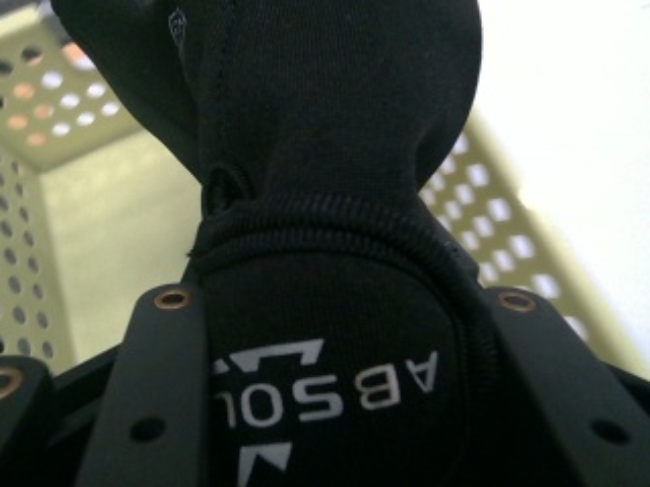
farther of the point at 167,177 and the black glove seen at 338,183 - the point at 167,177
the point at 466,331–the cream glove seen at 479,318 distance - not in frame
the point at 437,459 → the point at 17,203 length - 0.243 meters
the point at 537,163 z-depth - 0.244 meters
